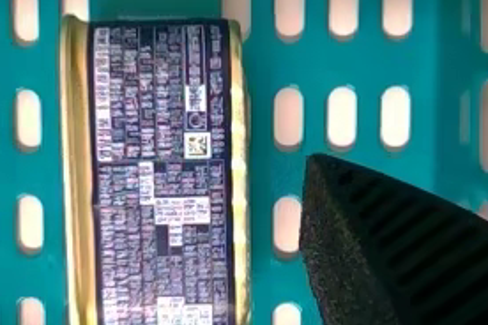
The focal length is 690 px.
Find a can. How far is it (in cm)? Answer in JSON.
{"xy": [151, 90], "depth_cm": 19.0}
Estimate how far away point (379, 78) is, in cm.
23.8
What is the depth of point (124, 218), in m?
0.19
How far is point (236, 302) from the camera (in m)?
0.19
